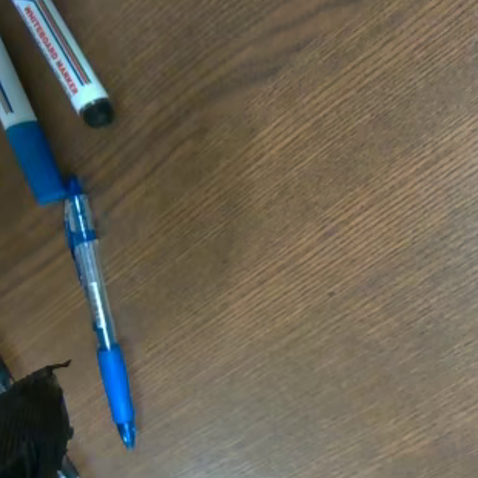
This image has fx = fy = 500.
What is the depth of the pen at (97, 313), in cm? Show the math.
True size ≈ 14.0 cm
Edges: (69, 183), (128, 448)
Size in pixels = sqrt((128 - 69)^2 + (448 - 183)^2) = 271 px
Depth = focal length * true size / size in pixels = 500 * 14.0 / 271 = 25.8 cm
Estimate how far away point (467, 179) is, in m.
0.217
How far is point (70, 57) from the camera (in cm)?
22.6
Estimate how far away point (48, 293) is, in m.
0.264
